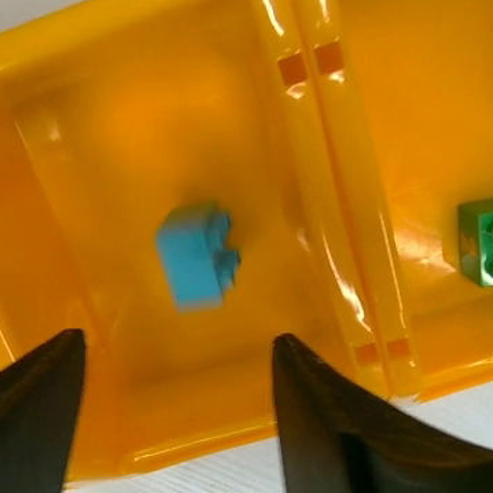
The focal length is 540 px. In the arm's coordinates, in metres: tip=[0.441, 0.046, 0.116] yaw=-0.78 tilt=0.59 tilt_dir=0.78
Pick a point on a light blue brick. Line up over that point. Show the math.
Light blue brick: at (198, 257)
Where the gripper would land: (179, 288)
Offset right in the image ~ 0.006 m
Offset up in the image ~ 0.012 m
Image right, in the arm's axes = (cos(yaw), sin(yaw)) = (cos(-0.78), sin(-0.78)) = (0.711, -0.703)
Image up, in the arm's axes = (-sin(yaw), cos(yaw)) = (0.703, 0.711)
Move = offset right * image right + offset up * image up = 0.006 * (0.711, -0.703) + 0.012 * (0.703, 0.711) = (0.013, 0.004) m
Goal = tip + move = (0.441, 0.046) + (0.013, 0.004) = (0.454, 0.050) m
Length of the move = sqrt(0.013**2 + 0.004**2) = 0.014 m
Lined up already (within 0.02 m)? 0.014 < 0.02, so yes
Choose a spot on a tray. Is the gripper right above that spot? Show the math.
Tray: at (311, 67)
Where the gripper would land: (179, 288)
Offset right in the image ~ 0.035 m
Offset up in the image ~ 0.073 m
Image right, in the arm's axes = (cos(yaw), sin(yaw)) = (cos(-0.78), sin(-0.78)) = (0.711, -0.703)
Image up, in the arm's axes = (-sin(yaw), cos(yaw)) = (0.703, 0.711)
Move = offset right * image right + offset up * image up = 0.035 * (0.711, -0.703) + 0.073 * (0.703, 0.711) = (0.076, 0.027) m
Goal = tip + move = (0.441, 0.046) + (0.076, 0.027) = (0.517, 0.073) m
Length of the move = sqrt(0.076**2 + 0.027**2) = 0.081 m
Lined up (within 0.02 m)? 0.081 >= 0.02, so no
